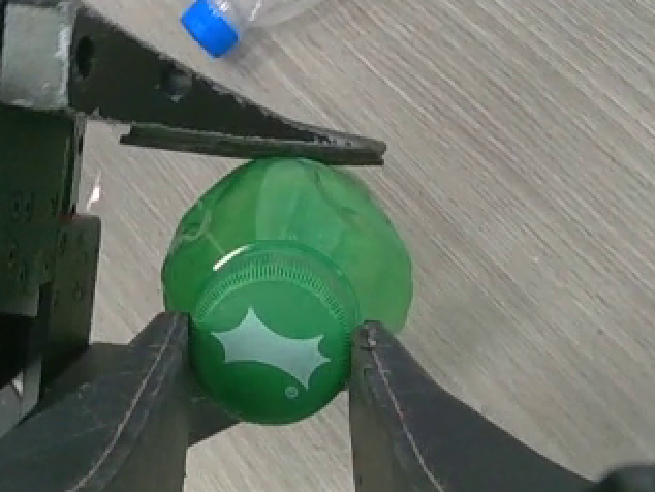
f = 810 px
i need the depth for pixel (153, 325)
0.137 meters

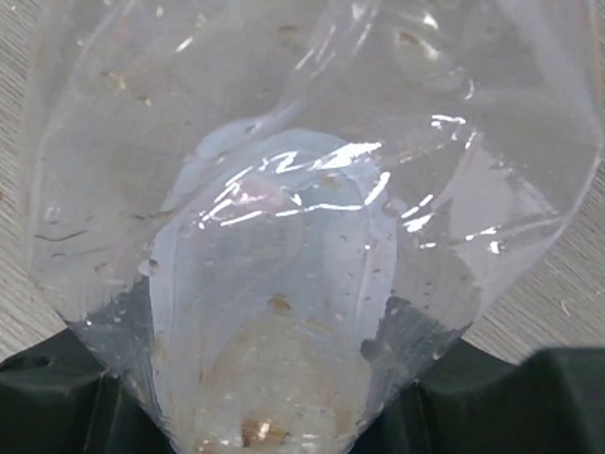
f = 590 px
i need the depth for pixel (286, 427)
0.072 meters

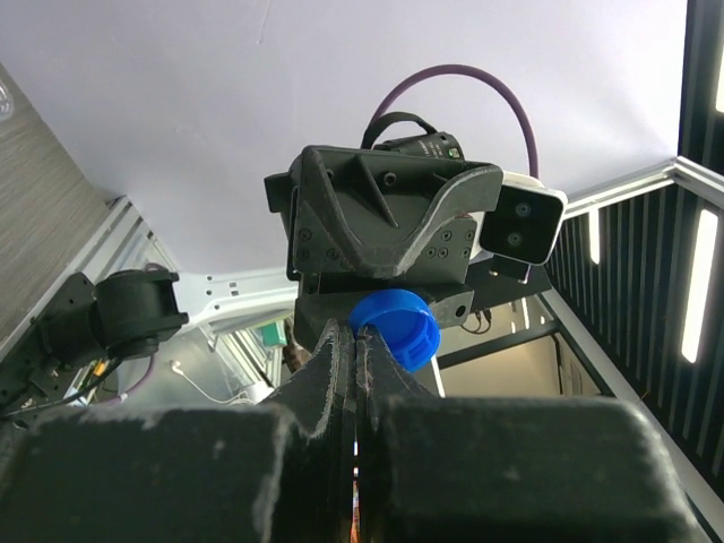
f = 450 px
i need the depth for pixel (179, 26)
0.586 meters

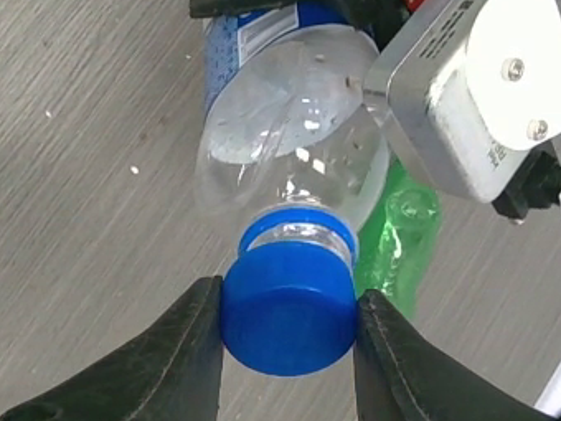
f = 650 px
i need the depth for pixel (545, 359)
0.674 meters

